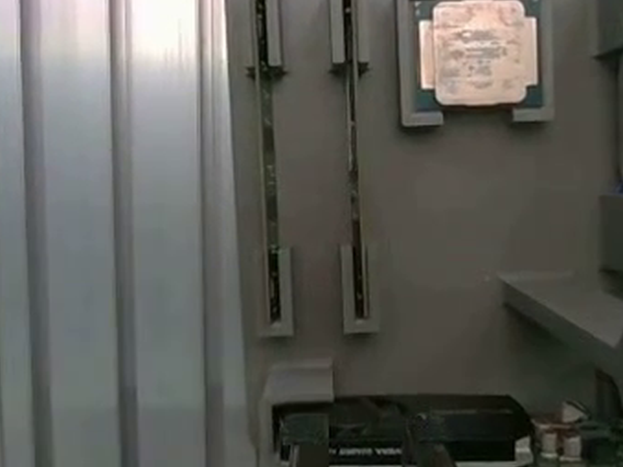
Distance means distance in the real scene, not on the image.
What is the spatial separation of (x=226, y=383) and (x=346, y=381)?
0.055 meters

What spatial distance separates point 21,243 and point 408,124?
0.180 m

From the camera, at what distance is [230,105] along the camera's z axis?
0.319 metres

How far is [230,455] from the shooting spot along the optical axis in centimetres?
33.5

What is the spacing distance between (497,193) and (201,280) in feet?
0.449

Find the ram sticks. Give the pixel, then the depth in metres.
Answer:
[272,182], 0.310 metres

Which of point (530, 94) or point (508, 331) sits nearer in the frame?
point (530, 94)

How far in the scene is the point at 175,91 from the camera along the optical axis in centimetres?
32.1

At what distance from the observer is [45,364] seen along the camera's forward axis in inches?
13.07

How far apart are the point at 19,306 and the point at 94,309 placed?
34 millimetres

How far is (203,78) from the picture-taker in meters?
0.320

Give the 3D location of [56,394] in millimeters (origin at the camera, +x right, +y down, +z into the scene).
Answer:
(-116, 73, 333)

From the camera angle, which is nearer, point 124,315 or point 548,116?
point 548,116

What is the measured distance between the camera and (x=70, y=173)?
324mm

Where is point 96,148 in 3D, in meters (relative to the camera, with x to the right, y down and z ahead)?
(-0.096, -0.038, 0.323)

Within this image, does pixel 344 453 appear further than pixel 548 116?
No

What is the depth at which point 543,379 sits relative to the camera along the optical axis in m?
0.322

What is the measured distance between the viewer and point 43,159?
0.324 m
